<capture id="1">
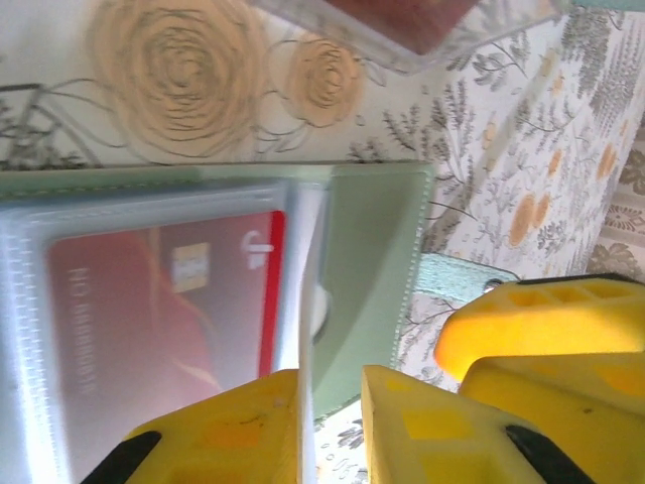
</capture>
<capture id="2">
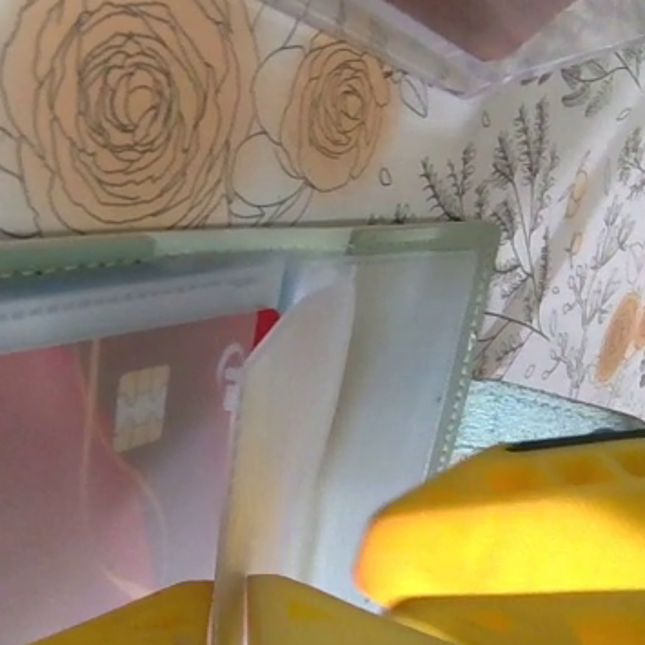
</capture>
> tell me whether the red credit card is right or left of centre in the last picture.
left
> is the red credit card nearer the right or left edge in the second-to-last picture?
left
